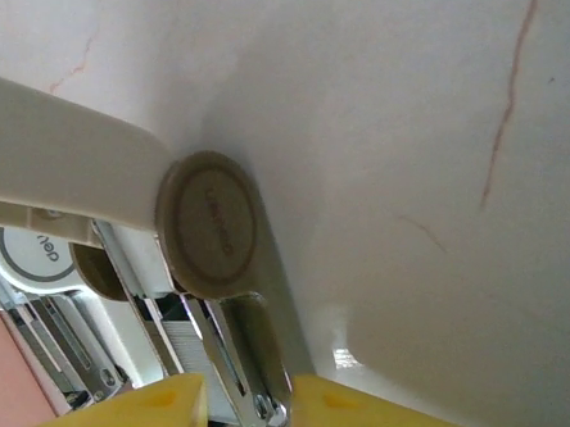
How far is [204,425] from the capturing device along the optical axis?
88 millimetres

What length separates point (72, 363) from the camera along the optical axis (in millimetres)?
120

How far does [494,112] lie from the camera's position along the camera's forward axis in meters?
0.071

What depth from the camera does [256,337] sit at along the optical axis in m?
0.096

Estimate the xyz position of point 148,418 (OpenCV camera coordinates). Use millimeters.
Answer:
(-20, 29, 70)

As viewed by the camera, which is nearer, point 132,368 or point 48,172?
point 48,172

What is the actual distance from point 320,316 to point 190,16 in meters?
0.061

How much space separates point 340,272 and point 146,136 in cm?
4.2

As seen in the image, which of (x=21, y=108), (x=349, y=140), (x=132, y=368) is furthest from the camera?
(x=132, y=368)

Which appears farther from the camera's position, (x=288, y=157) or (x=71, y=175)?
(x=288, y=157)

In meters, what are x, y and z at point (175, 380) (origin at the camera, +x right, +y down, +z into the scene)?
(-0.018, 0.028, 0.083)

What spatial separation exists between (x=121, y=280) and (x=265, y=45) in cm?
4.9

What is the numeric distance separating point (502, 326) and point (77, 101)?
0.098 m

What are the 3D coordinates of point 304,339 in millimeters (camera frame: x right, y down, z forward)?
(4, 25, 102)

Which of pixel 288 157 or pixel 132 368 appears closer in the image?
pixel 288 157

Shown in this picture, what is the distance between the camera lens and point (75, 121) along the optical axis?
6.8 centimetres

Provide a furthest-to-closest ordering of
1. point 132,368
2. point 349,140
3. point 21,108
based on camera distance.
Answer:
1. point 132,368
2. point 349,140
3. point 21,108

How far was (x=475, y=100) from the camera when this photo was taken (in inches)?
2.84

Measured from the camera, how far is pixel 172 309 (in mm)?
92

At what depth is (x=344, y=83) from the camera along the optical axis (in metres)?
0.081

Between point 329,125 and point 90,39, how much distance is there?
5.8 cm

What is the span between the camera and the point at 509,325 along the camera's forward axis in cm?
8.1
